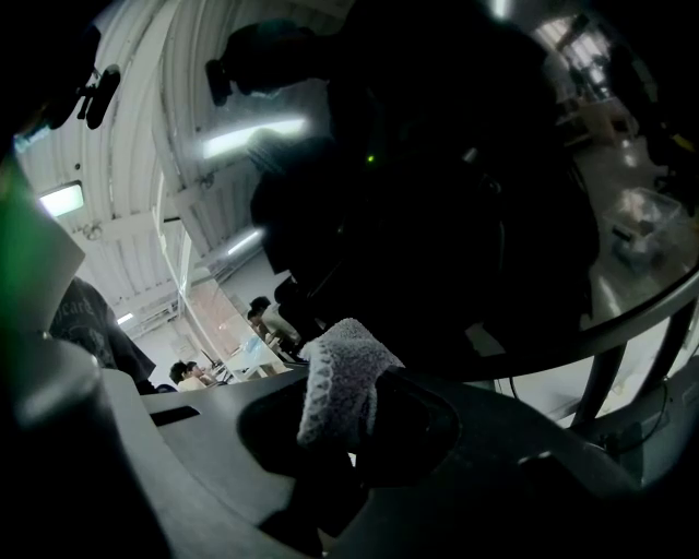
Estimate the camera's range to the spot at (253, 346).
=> Around 41.9cm.
